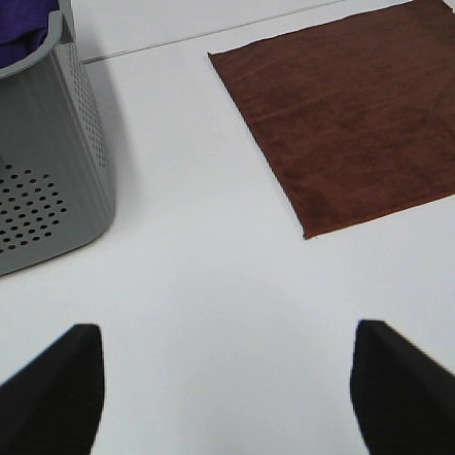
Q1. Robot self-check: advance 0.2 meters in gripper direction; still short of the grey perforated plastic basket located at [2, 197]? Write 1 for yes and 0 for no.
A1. 1

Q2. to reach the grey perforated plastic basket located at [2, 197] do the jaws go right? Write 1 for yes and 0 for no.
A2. 0

